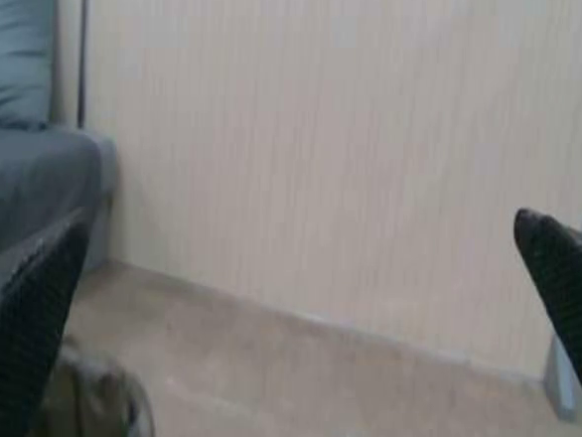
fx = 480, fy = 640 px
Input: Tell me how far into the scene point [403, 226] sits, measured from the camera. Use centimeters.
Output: That's 128.8 cm.
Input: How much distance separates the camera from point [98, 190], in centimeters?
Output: Roughly 132.7 cm from the viewpoint.
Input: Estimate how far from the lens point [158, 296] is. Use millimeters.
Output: 1340 mm from the camera.
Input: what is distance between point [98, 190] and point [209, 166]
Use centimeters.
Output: About 31.3 cm apart.
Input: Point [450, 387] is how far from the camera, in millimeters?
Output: Point [450, 387] sits about 1183 mm away.
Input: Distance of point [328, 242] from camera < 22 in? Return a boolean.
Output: False
